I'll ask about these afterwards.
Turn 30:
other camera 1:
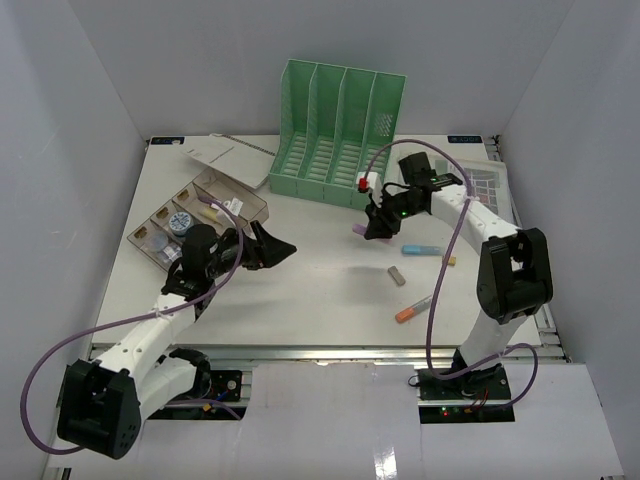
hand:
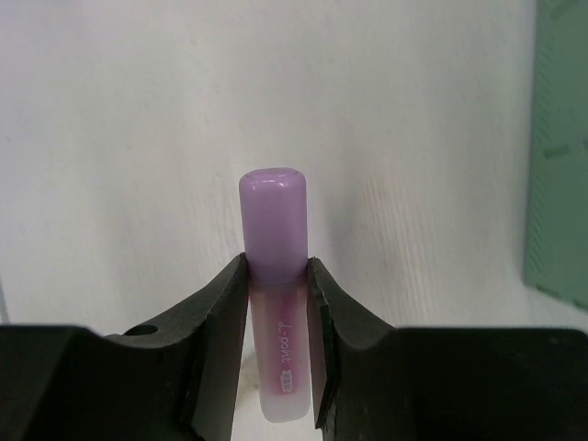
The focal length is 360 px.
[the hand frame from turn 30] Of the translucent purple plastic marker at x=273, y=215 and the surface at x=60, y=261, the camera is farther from the surface at x=60, y=261.
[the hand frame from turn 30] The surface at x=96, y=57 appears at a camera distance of 26.4 cm.
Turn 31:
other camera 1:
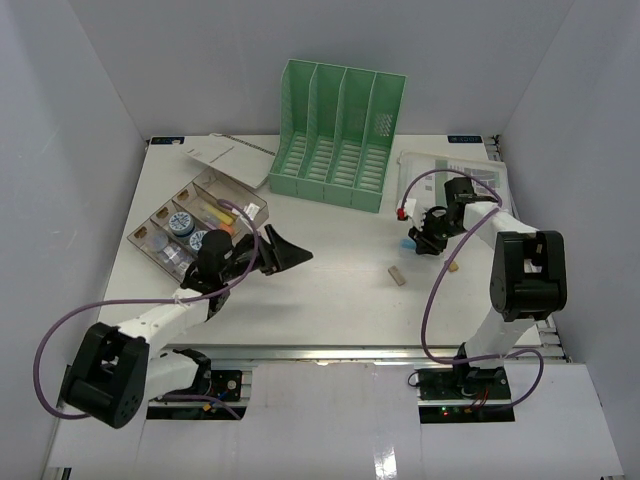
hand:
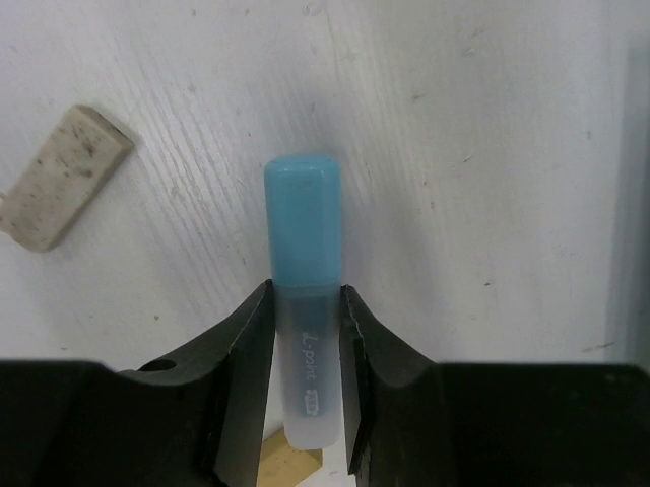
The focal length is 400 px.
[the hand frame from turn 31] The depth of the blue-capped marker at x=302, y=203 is 12.6 cm.
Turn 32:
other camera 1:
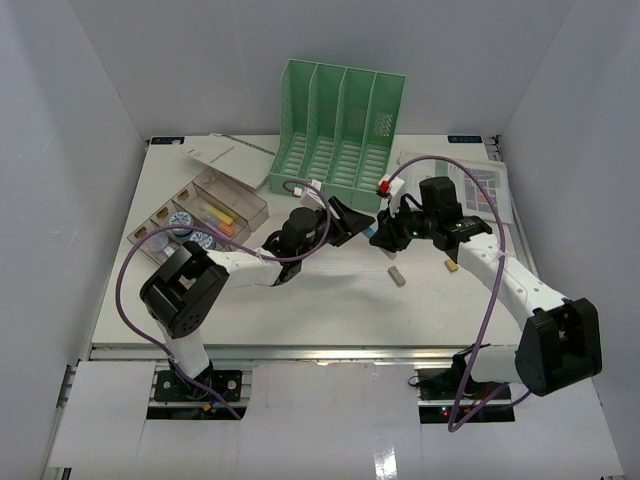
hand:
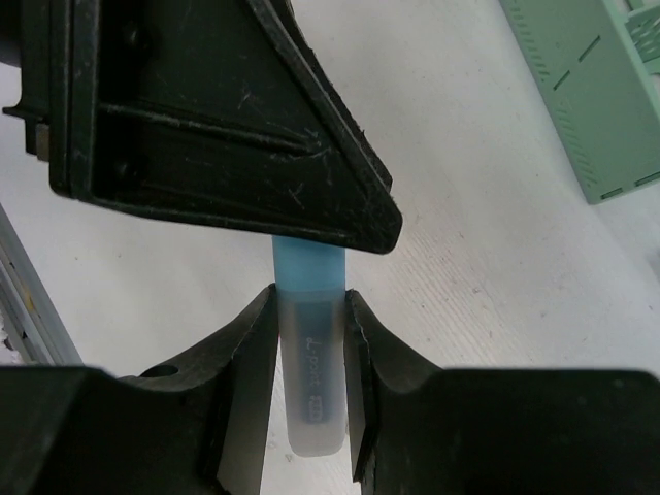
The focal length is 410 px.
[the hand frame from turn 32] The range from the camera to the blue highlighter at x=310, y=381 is 15.3 cm.
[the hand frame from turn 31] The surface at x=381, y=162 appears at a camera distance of 15.0 cm.
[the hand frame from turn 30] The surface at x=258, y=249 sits 13.6 cm from the camera.
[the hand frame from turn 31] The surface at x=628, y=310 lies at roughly 17.6 cm from the camera.
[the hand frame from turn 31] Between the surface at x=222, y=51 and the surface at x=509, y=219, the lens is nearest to the surface at x=222, y=51.
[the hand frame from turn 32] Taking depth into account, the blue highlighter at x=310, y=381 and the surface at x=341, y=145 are 9.1 cm apart.
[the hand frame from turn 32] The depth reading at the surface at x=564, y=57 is 24.6 cm.
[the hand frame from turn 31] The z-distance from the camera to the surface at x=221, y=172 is 14.8 cm.
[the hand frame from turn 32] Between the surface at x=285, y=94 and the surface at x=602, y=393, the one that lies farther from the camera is the surface at x=285, y=94.
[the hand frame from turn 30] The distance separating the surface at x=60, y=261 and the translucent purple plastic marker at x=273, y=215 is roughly 22.8 cm.
